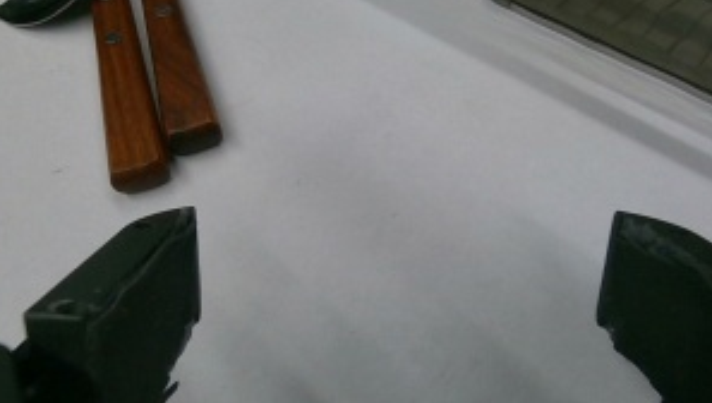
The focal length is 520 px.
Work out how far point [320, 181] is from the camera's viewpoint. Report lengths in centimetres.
15.0 cm

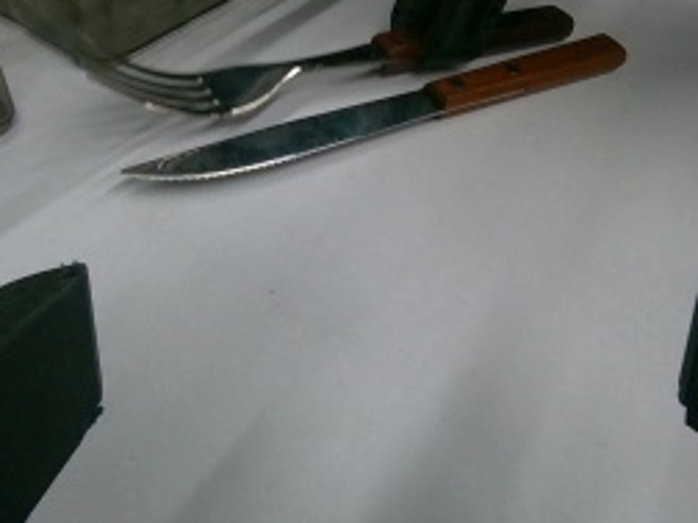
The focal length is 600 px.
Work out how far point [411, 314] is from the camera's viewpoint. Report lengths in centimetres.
16.1 cm

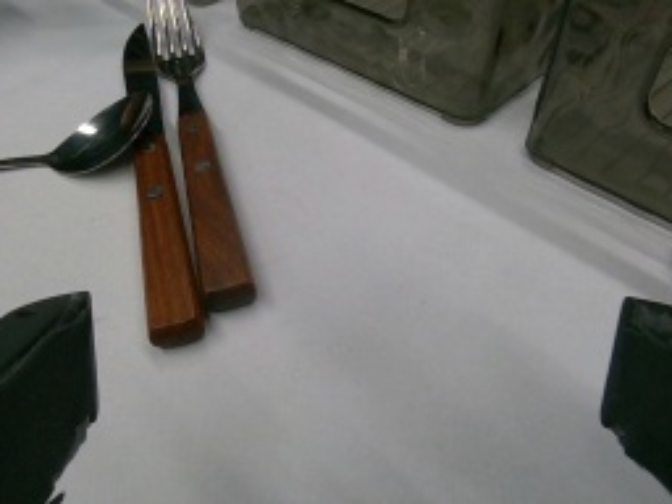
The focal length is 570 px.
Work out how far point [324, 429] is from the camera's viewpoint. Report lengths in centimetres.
14.6 cm

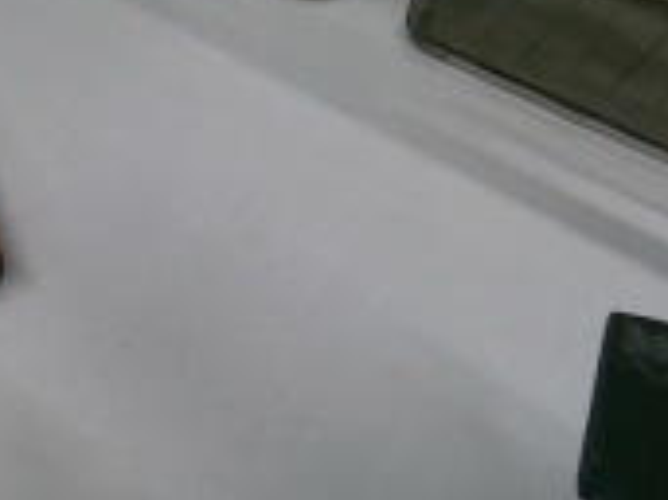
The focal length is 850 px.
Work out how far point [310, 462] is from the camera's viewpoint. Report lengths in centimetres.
13.9 cm

